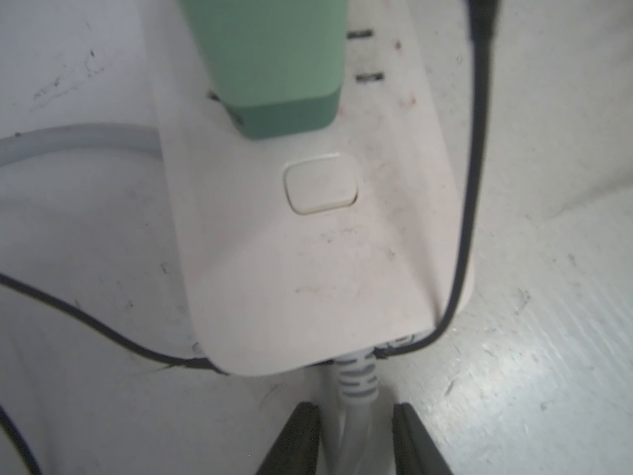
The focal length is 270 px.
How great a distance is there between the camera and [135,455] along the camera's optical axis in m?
0.101

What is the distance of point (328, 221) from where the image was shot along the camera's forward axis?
0.242 feet

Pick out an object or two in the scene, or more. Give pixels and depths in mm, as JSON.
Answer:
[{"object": "strip", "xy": [307, 268], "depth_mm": 72}]

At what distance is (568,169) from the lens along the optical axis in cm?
10.0

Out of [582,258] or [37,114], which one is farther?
[37,114]

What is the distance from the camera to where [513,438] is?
9.2cm

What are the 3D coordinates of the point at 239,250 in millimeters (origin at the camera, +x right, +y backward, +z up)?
(-20, -73, -3)

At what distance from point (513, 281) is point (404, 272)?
56 mm

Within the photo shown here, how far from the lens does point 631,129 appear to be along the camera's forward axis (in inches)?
3.98

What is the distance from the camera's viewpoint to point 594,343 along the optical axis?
0.093 metres

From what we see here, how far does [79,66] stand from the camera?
0.119m

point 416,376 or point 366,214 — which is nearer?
point 366,214

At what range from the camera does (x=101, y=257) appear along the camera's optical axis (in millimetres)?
109

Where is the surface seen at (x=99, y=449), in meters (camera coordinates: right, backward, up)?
(-0.080, -0.102, -0.074)

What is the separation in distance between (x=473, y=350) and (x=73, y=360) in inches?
5.92

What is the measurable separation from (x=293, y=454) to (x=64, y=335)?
10.1cm

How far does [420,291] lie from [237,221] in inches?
2.06
